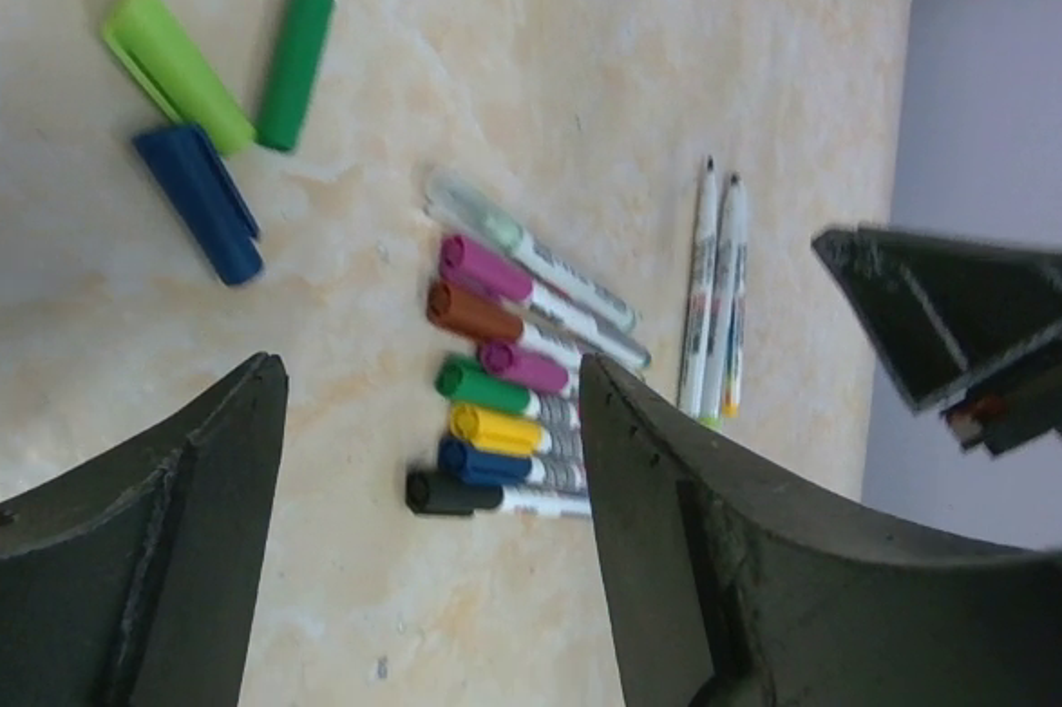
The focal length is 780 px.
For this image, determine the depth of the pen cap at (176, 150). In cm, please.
16.8cm
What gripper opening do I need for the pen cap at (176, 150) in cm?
1.4cm
